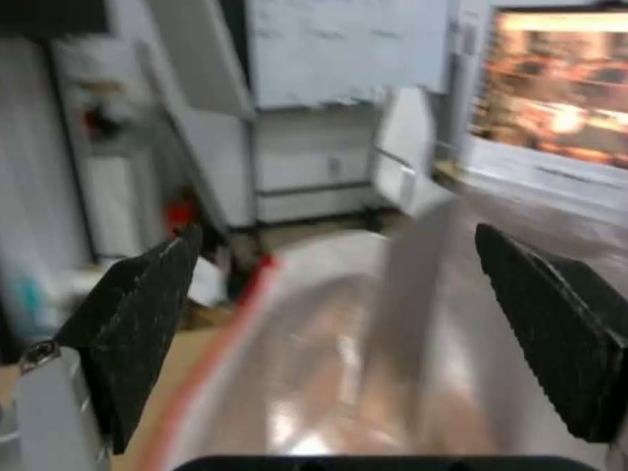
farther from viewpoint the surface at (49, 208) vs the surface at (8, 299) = The surface at (49, 208).
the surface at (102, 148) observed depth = 157 cm.
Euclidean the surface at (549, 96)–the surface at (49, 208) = 150 cm.
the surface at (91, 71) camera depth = 232 cm.
